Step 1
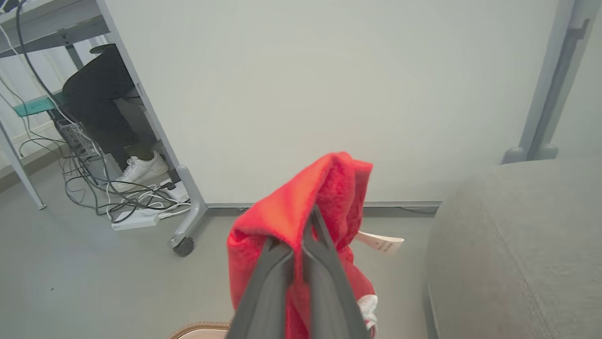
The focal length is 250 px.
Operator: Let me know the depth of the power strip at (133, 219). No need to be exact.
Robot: 103 centimetres.
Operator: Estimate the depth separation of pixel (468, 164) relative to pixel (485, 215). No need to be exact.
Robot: 35 centimetres.
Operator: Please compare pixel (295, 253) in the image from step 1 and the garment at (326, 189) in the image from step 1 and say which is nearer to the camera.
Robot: That would be pixel (295, 253) in the image from step 1.
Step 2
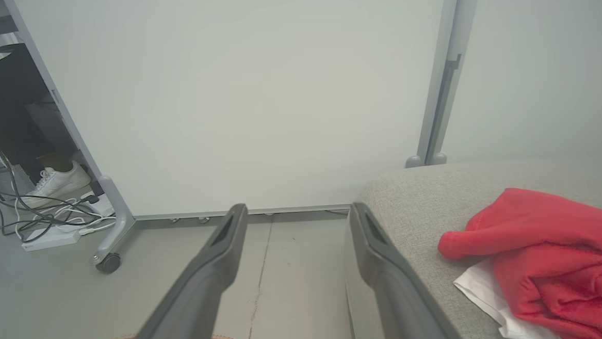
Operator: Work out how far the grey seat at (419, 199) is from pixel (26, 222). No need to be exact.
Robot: About 148 centimetres.
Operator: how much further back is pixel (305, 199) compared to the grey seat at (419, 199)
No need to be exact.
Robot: About 45 centimetres further away.
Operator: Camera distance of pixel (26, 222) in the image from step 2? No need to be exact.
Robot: That's 99 centimetres.
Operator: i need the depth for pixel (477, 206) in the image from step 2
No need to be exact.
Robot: I'd say 35 centimetres.
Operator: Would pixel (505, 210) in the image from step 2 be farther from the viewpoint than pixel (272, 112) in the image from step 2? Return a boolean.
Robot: false
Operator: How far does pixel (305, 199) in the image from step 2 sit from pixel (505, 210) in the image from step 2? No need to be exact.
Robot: That's roughly 61 centimetres.
